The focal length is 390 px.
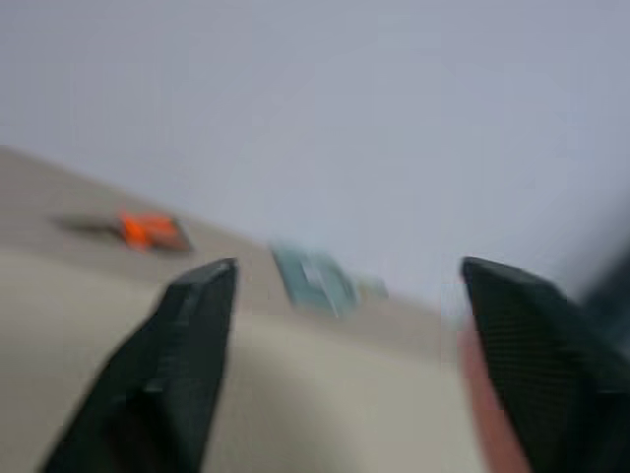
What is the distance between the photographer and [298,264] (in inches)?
27.16

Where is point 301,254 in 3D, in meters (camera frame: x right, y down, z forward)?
(-0.025, 0.031, 0.733)

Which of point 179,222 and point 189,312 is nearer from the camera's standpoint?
point 189,312

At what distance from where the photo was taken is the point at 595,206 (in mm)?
834

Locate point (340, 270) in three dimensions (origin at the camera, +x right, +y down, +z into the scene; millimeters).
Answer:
(50, 65, 781)

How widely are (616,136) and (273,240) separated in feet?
2.393

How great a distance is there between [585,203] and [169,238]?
840 millimetres

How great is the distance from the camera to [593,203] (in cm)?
83.0

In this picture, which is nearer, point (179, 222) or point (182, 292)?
point (182, 292)

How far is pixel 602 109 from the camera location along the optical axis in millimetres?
765

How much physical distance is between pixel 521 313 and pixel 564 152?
2.831 feet

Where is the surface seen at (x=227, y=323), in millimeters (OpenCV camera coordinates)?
(-22, 21, 96)

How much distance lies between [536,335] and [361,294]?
68.8 cm

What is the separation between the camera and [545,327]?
67 millimetres

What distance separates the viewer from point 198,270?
9.1 centimetres

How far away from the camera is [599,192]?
82.1 centimetres

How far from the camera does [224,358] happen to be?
9.0 cm

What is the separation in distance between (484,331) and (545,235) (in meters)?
0.891

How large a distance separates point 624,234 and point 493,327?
3.416 ft

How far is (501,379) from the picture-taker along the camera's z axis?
3.14 inches
